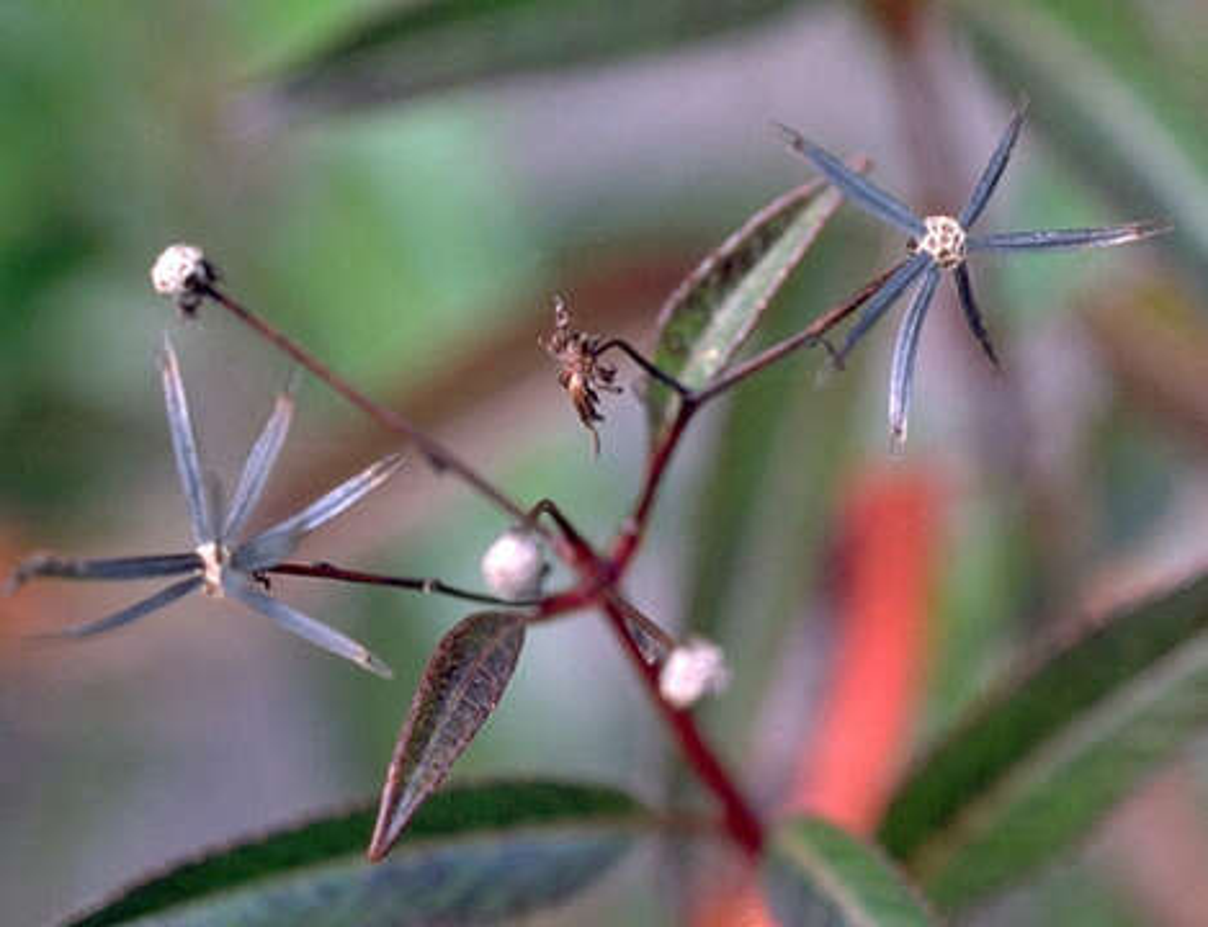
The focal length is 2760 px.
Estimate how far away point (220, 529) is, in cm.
16.4
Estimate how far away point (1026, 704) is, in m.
0.21
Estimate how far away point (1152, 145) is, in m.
0.23
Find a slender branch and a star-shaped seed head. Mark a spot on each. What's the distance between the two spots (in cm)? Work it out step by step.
Slender branch: at (369, 405), depth: about 17.0 cm
Star-shaped seed head: at (943, 253), depth: about 16.1 cm
Gap across the image: about 3.5 cm
Depth gap = 17.0 - 16.1 = 0.9 cm
Distance = sqrt(gap across the image^2 + depth gap^2) = sqrt(3.5^2 + 0.9^2) = 3.6 cm
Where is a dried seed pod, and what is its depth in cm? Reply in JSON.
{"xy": [580, 369], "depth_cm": 15.7}
